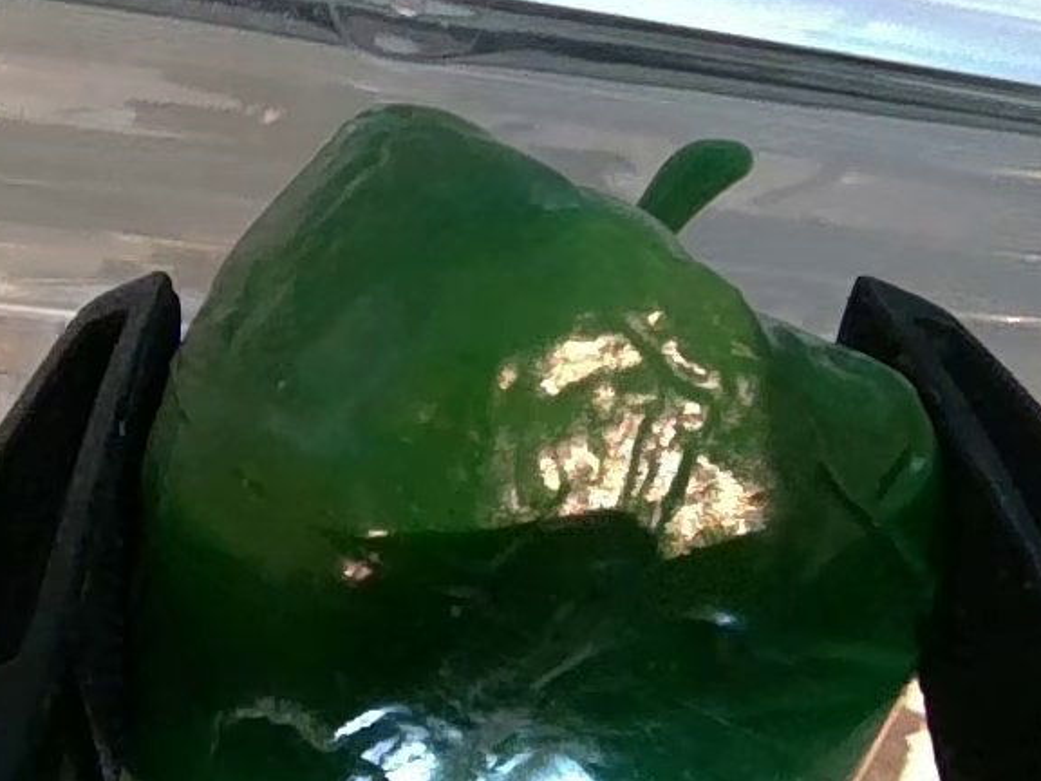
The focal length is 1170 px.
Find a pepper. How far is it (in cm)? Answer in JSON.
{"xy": [432, 671], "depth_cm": 8.3}
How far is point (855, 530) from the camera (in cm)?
8.9
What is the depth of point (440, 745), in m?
0.085
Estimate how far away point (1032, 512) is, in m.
0.091
